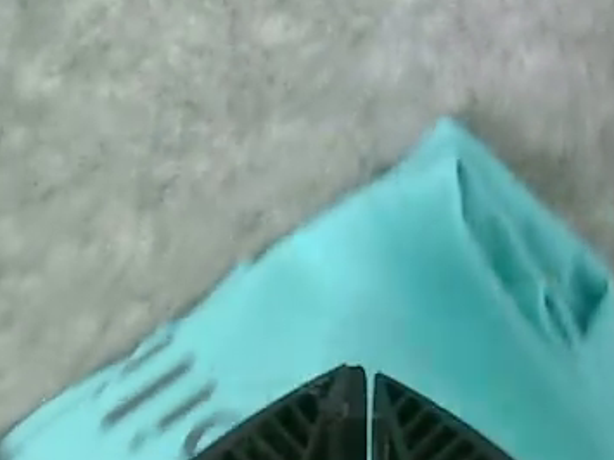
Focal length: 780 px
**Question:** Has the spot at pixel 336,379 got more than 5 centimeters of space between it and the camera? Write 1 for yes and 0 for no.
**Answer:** 1

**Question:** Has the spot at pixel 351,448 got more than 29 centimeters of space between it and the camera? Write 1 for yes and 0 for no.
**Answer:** 0

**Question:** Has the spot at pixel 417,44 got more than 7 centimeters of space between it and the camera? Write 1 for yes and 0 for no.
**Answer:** 1

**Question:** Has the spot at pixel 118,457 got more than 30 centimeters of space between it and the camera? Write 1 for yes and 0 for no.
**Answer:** 0

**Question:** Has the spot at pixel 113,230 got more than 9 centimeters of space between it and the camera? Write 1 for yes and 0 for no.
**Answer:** 1

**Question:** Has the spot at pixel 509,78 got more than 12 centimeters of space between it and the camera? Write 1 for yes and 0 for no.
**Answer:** 1

